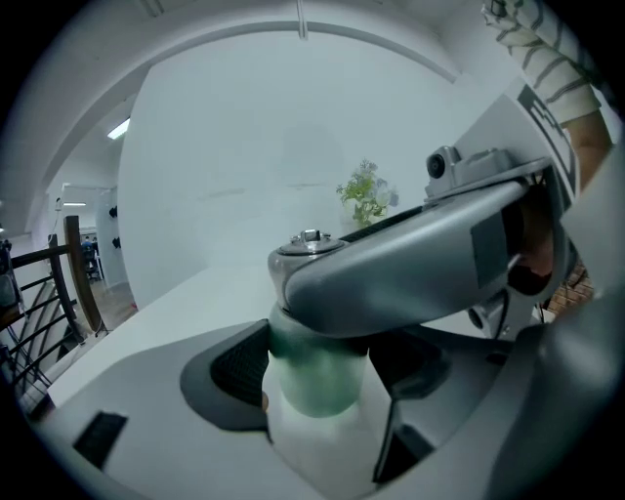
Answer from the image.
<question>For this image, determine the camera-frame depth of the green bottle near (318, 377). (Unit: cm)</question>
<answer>Looks like 8.4 centimeters.</answer>
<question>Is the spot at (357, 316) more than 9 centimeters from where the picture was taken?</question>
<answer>no</answer>
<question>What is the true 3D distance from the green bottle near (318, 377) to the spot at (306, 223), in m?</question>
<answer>Estimated: 0.502 meters.</answer>
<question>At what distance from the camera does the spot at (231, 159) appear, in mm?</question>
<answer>Depth: 468 millimeters.</answer>
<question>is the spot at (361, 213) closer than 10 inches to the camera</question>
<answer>no</answer>
